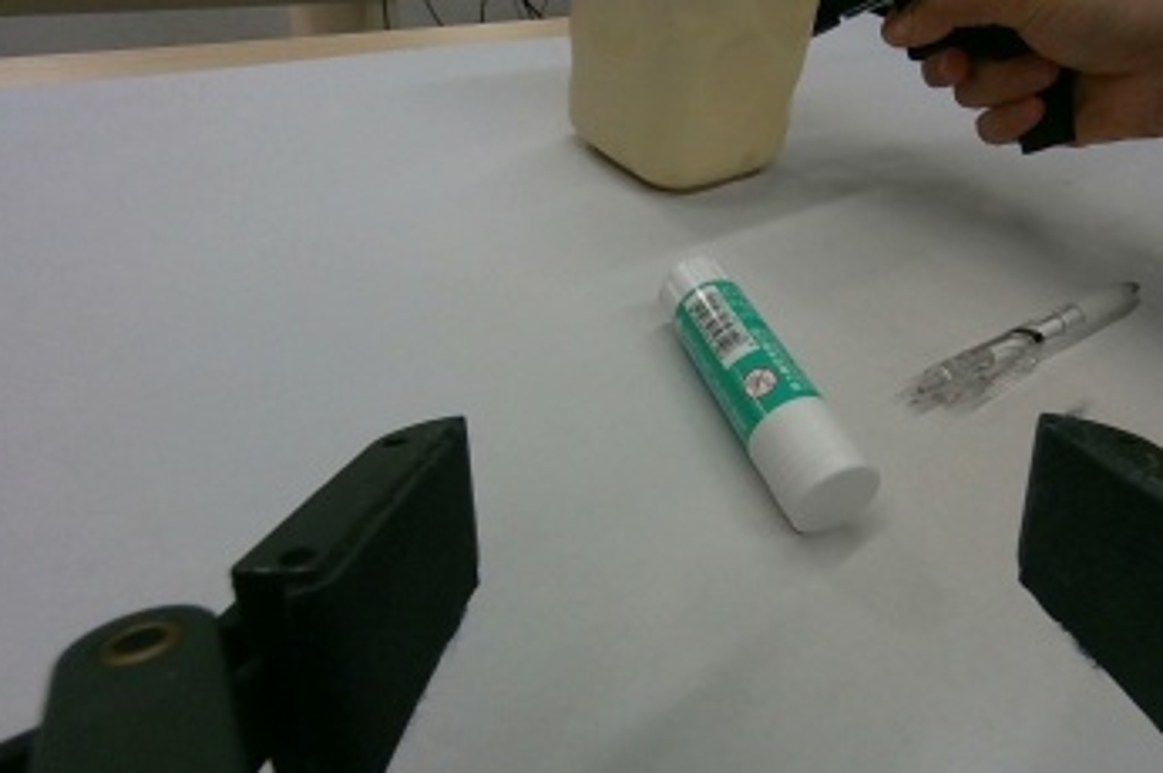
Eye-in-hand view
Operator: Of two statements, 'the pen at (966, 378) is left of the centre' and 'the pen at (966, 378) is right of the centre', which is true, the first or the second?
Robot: The second.
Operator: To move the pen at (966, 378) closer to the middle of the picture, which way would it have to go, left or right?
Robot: Left.
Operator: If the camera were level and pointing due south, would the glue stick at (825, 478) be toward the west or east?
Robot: West.
